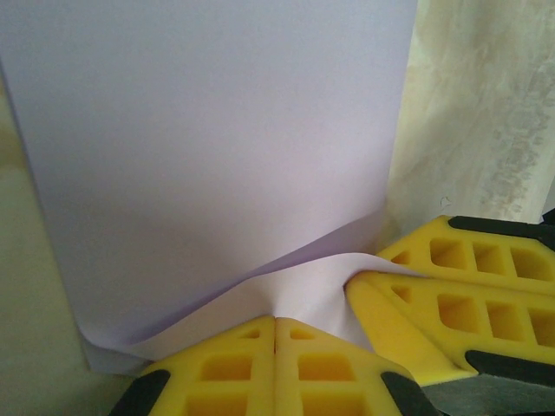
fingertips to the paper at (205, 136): 0.06 metres
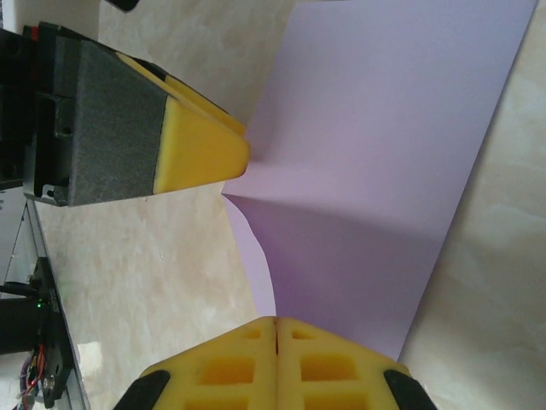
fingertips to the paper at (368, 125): 0.09 metres
